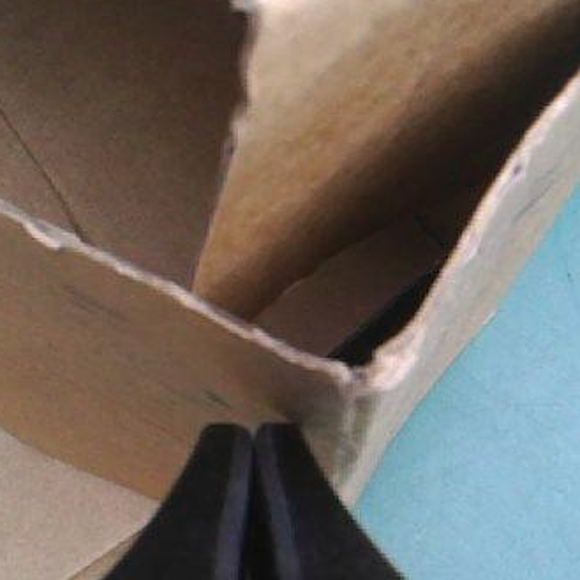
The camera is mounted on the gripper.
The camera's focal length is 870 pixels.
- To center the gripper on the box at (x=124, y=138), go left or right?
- Left.
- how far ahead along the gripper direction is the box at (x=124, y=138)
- Approximately 18.1 centimetres.
